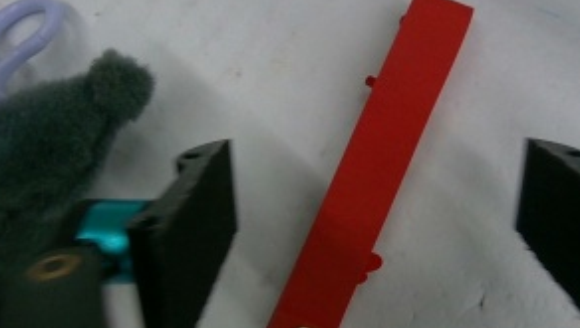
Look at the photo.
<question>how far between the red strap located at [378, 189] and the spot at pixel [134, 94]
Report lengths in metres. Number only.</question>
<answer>0.062</answer>
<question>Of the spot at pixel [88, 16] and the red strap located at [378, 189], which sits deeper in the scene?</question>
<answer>spot at pixel [88, 16]</answer>
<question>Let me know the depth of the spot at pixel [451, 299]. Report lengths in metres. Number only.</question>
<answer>0.109</answer>
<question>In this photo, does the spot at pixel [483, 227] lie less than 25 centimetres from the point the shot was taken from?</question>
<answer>Yes.</answer>
